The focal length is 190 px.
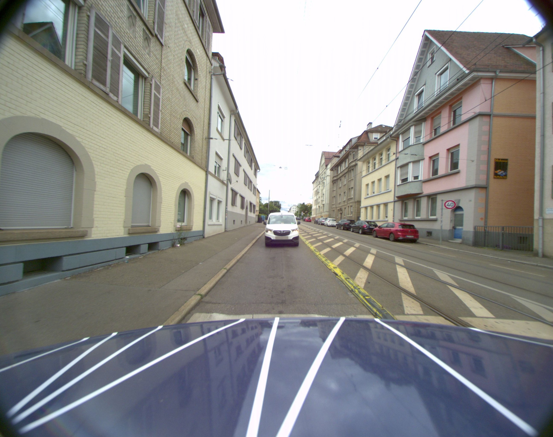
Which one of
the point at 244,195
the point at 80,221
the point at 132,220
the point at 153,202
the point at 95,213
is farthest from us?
the point at 244,195

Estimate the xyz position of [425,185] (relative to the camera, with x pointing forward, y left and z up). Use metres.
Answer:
(16.40, -12.52, 2.99)

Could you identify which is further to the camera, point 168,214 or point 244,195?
point 244,195

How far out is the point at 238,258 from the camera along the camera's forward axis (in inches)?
289

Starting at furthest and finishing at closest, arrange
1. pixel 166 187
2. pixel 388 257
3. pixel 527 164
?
1. pixel 527 164
2. pixel 388 257
3. pixel 166 187

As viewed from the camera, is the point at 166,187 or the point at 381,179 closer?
the point at 166,187

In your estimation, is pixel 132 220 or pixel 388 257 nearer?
pixel 132 220

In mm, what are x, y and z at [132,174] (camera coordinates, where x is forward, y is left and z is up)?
(5667, 4226, 1333)

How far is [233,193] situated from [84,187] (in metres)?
12.3

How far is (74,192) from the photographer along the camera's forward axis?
416 cm

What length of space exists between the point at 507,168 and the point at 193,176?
61.5 feet

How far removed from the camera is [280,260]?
8.48m

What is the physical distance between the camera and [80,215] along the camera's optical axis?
13.9ft

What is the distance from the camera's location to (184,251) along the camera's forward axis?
26.4ft

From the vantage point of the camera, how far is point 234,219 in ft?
57.4

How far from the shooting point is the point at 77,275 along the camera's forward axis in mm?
4189

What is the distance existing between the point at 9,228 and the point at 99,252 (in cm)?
153

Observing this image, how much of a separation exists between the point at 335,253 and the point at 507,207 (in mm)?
11909

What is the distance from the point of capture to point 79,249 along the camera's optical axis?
4.20 meters

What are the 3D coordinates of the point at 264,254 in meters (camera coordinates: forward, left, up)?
(8.73, 0.59, -1.50)

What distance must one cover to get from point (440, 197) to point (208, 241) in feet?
56.1

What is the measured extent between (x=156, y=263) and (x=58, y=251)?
7.87 ft

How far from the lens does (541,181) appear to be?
906cm
